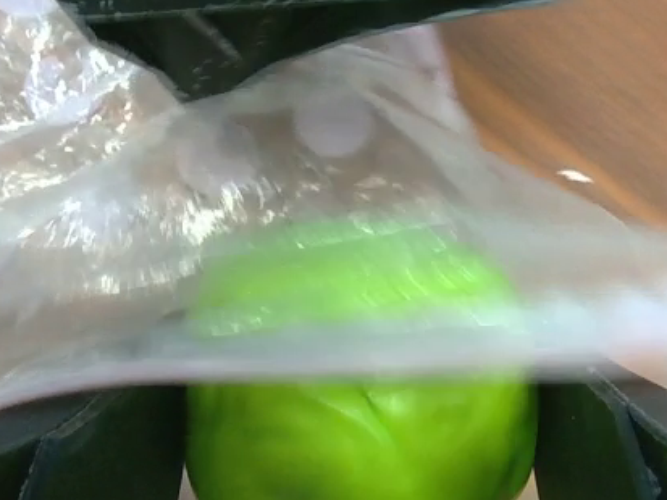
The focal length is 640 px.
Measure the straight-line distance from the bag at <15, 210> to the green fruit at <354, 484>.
14.9 centimetres
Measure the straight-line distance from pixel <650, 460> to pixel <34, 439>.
7.6 centimetres
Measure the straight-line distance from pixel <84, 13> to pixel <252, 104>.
9.1 centimetres
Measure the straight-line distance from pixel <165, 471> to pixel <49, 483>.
4.4 centimetres
